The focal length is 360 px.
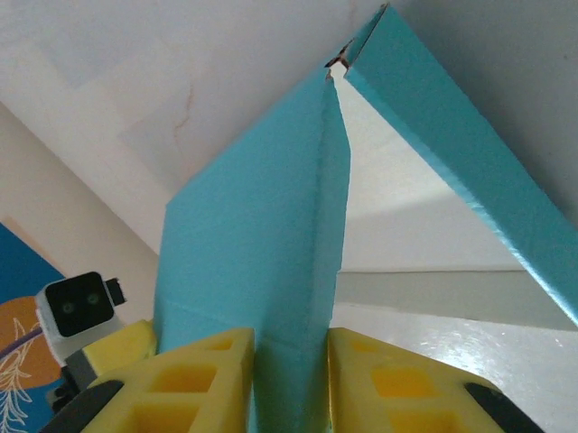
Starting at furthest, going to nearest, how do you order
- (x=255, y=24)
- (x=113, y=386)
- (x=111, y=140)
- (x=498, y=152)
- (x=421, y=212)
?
(x=111, y=140) → (x=421, y=212) → (x=255, y=24) → (x=498, y=152) → (x=113, y=386)

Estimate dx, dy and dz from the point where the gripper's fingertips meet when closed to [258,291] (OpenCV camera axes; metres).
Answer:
(-0.010, -0.012, 0.009)

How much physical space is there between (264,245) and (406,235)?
0.12 meters

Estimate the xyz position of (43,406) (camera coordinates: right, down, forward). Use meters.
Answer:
(-0.421, 0.329, 0.608)

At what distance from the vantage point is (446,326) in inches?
9.41

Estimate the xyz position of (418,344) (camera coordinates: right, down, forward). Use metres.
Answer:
(0.105, 0.102, 0.282)

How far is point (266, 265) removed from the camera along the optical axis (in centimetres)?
10.3

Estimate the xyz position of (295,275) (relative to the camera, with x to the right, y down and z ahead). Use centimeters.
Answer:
(0.2, 1.5, 8.8)

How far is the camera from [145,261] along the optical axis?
724 mm

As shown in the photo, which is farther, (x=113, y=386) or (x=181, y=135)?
(x=181, y=135)

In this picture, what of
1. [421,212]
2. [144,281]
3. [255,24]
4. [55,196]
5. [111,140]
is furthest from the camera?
[144,281]

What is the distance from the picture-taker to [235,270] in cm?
12.3

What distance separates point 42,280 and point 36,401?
8.13 inches

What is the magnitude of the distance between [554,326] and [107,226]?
2.312 feet

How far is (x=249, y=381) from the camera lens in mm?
84

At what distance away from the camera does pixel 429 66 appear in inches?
3.70

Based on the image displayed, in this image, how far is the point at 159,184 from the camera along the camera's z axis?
383mm

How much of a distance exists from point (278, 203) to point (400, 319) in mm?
206

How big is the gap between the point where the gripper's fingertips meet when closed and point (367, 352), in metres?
0.03

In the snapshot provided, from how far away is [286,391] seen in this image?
0.261 ft

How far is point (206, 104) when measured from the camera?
0.22 m

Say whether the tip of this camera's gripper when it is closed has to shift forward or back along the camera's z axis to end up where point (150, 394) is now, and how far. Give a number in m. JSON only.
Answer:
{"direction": "back", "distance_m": 0.034}

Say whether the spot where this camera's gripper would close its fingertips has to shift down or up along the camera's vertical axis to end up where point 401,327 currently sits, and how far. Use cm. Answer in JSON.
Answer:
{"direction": "down", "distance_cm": 5.5}

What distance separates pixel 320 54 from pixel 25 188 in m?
0.67

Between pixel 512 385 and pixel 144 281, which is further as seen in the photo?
pixel 144 281

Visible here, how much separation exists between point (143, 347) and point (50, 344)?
0.10 m

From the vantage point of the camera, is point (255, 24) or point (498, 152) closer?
point (498, 152)
